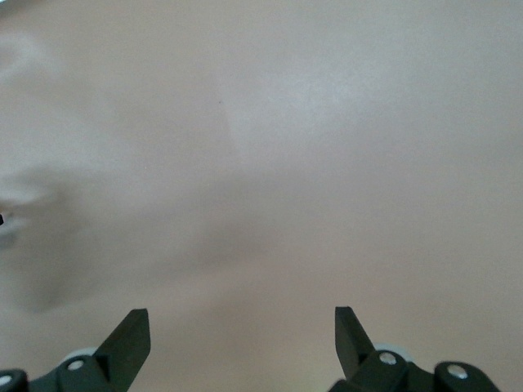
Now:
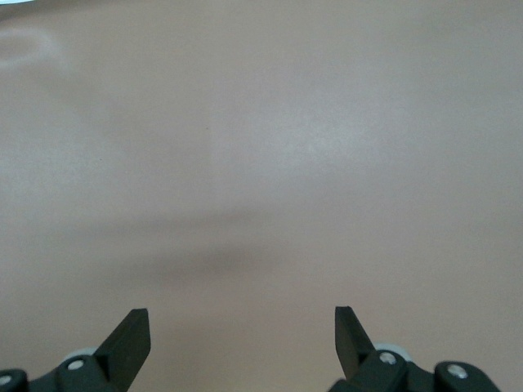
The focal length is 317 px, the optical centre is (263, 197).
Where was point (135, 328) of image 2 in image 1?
on the gripper
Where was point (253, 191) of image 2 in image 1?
[283, 159]
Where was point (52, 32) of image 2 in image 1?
[32, 33]
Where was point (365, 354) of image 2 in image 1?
on the gripper
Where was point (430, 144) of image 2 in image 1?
[466, 66]
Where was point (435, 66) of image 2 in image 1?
out of view
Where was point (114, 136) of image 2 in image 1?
[126, 133]
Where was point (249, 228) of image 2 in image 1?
[287, 198]
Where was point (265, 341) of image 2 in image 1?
[325, 308]
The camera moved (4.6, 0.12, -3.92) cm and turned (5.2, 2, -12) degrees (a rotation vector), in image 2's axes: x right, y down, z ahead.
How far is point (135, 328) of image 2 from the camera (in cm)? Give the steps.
Match in image 1: it moves with the camera, so can't triangulate
Depth ≈ 13.3 cm
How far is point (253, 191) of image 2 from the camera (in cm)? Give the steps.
Match in image 1: (283, 159)
Lens distortion: small
Corrected for the turn = (283, 159) rotated by (-5.2, -2, 12) degrees = (276, 192)
Parallax in x = 276 - 253 = 23 px
Pixels from centre = 276 - 263 = 13 px
Depth = (focal length * move right - pixels from centre * move ahead) / parallax = (317 * 4.6 - 13 * (-3.92)) / 23 = (1458.2 - (-50.96)) / 23 = 1509.16 / 23 = 65.6 cm
